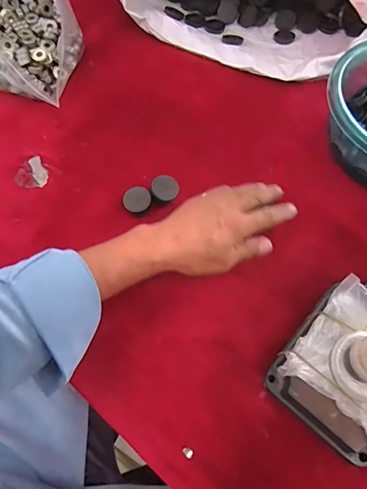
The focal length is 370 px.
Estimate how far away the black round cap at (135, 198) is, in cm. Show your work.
Edge pixels: (122, 200), (151, 200)
True size: about 3.5 cm
Size in pixels = 151 - 122 = 29 px
Depth = focal length * true size / size in pixels = 370 * 3.5 / 29 = 44.7 cm
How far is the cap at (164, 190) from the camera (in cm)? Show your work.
Edge pixels: (150, 189), (179, 189)
True size: about 3.5 cm
Size in pixels = 179 - 150 = 29 px
Depth = focal length * true size / size in pixels = 370 * 3.5 / 29 = 44.7 cm
